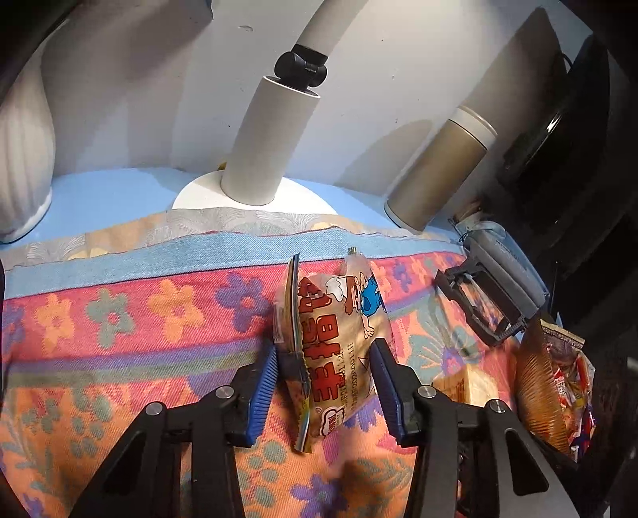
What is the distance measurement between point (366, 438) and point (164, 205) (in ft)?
0.733

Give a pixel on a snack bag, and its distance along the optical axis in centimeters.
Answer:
[338,342], 10.0 centimeters

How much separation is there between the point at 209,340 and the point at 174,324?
2.0 cm

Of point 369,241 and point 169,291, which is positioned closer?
point 169,291

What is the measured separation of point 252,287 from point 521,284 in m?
0.457

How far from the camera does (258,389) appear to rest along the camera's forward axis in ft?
0.265

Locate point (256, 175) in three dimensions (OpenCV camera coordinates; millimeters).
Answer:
(-48, -82, 172)

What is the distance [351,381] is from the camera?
0.331 feet

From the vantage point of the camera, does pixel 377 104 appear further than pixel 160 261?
Yes

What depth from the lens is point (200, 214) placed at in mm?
148

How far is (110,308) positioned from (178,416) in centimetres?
7.2

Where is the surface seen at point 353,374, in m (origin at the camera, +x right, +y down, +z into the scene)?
(0.014, 0.040, 0.102)

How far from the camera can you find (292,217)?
0.631 ft

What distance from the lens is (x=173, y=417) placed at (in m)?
0.063

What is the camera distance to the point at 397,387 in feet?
0.263

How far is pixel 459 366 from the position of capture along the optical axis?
197 millimetres

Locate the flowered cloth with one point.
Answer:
(119, 318)

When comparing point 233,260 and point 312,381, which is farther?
point 233,260

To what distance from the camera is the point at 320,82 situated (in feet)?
0.428
